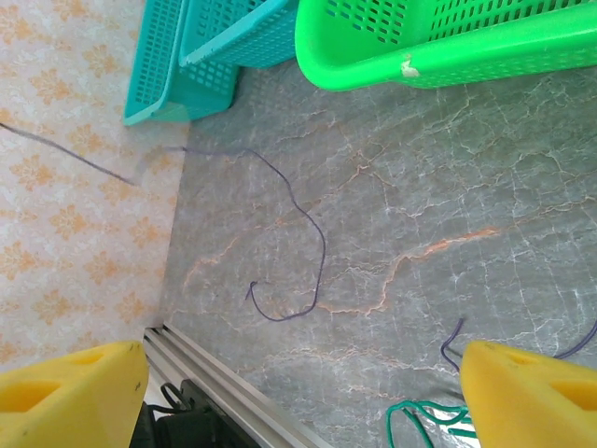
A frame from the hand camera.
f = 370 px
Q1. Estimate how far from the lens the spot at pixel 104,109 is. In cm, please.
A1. Around 63.4 cm.

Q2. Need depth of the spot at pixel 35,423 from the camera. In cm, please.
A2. Around 5.8 cm.

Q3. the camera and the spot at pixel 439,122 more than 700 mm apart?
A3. no

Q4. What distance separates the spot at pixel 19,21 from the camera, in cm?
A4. That's 55.7 cm.

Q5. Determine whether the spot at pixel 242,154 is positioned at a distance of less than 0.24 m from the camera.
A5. no

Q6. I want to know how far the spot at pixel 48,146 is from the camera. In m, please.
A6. Its depth is about 0.586 m.

